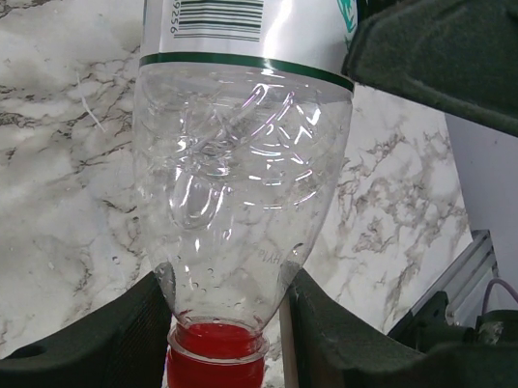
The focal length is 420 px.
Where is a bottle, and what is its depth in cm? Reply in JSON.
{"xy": [244, 93], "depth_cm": 9.6}
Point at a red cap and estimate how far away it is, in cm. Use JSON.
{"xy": [215, 361], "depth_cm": 11.3}
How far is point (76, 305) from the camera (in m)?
0.253
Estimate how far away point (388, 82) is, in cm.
9.0
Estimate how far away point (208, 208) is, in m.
0.103
